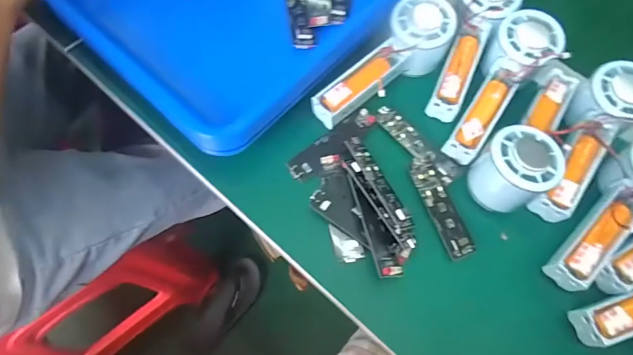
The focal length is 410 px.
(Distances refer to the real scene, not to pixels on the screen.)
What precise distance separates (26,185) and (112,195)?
9.2 cm

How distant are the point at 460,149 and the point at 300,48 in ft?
0.555

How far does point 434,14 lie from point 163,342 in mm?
886

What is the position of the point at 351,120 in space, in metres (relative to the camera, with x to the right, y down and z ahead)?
(0.033, -0.053, 0.376)

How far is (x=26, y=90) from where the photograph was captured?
590mm

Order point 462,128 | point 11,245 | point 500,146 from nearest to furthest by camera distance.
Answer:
point 500,146, point 462,128, point 11,245

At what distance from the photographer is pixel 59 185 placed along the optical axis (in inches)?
19.83

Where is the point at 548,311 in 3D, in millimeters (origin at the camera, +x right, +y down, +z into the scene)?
(192, 110, 335)

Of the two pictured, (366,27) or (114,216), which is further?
(114,216)

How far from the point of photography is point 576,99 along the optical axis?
0.371 meters

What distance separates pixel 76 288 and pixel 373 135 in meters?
0.452

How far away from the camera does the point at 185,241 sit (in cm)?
95.5

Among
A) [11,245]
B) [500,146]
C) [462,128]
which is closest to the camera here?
[500,146]

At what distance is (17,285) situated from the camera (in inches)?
19.45

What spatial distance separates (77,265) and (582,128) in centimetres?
57.1

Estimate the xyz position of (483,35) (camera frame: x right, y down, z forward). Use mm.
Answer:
(161, -138, 383)

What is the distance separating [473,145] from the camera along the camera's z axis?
349 mm

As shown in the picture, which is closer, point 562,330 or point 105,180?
point 562,330

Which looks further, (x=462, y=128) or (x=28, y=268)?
(x=28, y=268)

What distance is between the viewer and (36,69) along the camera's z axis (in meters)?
0.594

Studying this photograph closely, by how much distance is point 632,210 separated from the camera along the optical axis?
325mm

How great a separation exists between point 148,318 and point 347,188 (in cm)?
67.9

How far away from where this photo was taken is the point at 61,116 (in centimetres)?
62.6
